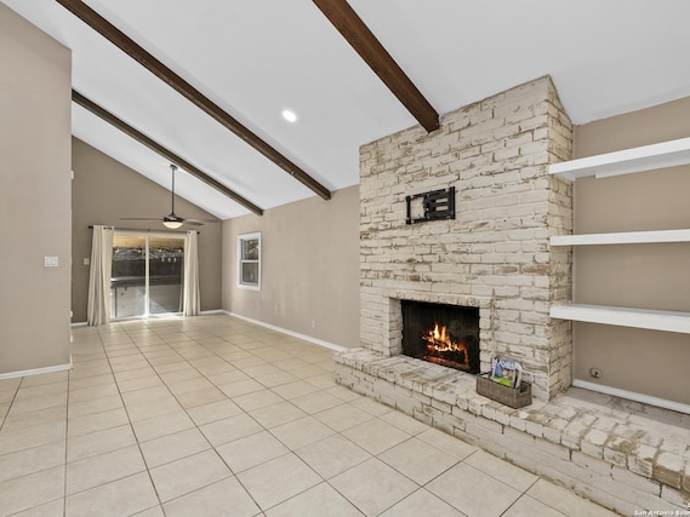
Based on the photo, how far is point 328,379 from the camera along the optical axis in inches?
161

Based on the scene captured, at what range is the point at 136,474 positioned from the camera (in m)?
2.31

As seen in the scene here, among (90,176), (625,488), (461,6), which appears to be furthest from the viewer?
(90,176)

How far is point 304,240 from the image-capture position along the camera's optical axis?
6.15m

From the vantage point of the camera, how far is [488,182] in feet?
9.86

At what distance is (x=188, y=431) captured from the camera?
9.42 feet

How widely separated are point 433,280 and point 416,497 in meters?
1.89

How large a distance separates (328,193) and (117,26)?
3127 mm

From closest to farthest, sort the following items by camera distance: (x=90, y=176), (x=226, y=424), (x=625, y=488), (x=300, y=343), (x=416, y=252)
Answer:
1. (x=625, y=488)
2. (x=226, y=424)
3. (x=416, y=252)
4. (x=300, y=343)
5. (x=90, y=176)

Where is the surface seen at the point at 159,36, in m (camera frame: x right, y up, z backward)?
(-1.91, 2.29, -3.63)

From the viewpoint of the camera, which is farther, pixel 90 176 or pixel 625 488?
pixel 90 176

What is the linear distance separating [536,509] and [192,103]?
5.27 meters

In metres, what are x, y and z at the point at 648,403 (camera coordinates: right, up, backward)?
(2.24, -1.07, -2.54)

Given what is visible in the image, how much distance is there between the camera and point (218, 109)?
14.4ft

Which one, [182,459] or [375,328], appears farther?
[375,328]

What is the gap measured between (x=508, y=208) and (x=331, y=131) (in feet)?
7.46

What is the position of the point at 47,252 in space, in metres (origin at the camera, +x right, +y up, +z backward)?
(-3.67, 0.08, -4.38)

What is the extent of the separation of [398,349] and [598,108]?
9.52 ft

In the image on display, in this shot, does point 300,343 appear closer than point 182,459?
No

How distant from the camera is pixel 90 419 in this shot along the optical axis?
122 inches

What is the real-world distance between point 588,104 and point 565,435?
2.45m

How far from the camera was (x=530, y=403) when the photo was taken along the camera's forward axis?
8.38ft

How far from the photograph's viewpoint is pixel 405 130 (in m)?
3.72
